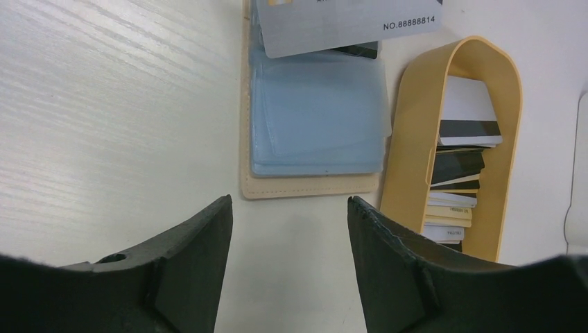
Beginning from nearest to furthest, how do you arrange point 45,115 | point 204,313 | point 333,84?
point 204,313, point 45,115, point 333,84

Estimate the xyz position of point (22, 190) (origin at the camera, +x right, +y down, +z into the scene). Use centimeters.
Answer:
(-11.4, 1.0, 12.6)

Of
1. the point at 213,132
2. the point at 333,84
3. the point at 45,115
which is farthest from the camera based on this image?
the point at 333,84

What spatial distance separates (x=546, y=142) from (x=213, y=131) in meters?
0.394

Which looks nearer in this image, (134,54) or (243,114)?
(134,54)

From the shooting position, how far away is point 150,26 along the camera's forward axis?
145 mm

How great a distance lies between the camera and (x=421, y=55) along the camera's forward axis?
0.720ft

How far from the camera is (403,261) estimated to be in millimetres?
73

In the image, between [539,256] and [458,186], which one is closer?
[458,186]

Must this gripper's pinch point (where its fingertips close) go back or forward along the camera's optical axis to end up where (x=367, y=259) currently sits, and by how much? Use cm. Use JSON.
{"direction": "back", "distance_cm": 4.3}

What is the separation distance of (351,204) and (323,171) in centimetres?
5.1

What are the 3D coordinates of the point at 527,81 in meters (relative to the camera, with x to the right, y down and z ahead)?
(0.255, -0.093, 0.323)

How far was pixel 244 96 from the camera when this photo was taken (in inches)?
6.60

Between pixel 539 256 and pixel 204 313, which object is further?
pixel 539 256

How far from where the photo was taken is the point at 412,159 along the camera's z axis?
20.0 cm

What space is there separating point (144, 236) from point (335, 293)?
5.26 inches

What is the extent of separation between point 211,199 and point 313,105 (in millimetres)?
81

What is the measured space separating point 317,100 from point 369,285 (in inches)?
4.48

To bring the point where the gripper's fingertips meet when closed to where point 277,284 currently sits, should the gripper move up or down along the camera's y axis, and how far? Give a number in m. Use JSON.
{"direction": "down", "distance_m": 0.057}

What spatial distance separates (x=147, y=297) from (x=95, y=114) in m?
0.109

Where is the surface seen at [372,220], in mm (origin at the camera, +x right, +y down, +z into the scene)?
(28, 19, 106)

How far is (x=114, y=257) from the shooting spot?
77 millimetres

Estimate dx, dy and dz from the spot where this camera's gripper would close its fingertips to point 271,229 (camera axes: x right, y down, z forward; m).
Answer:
(-0.011, 0.021, 0.035)

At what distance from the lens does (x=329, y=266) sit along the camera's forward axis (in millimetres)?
208

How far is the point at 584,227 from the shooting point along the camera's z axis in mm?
381

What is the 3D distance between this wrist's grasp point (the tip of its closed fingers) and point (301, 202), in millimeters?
44

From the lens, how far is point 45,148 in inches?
5.06
